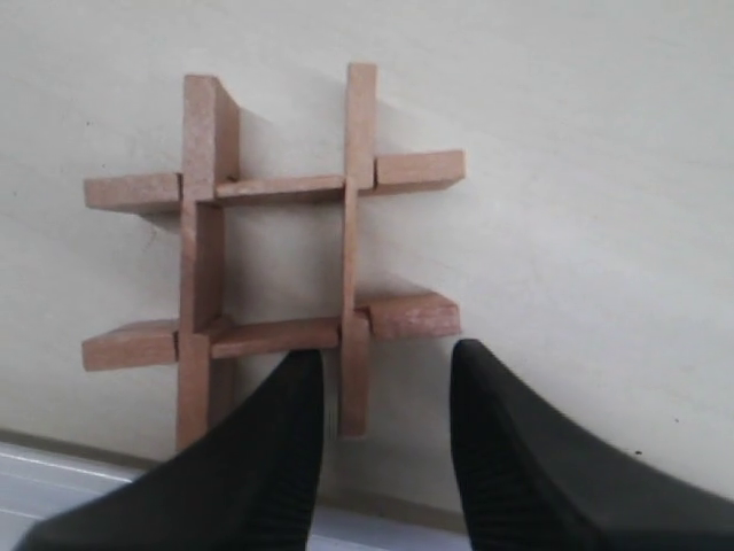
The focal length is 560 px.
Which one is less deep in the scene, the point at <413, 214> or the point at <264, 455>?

the point at <264, 455>

